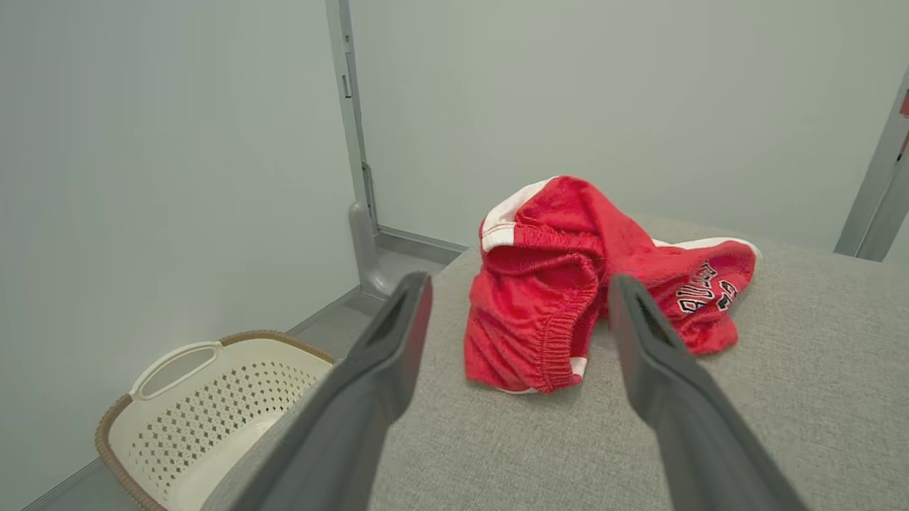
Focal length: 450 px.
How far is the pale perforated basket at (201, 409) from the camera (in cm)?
53.6
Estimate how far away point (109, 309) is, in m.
0.51
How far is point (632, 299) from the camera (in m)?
0.09
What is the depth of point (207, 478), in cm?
60.2
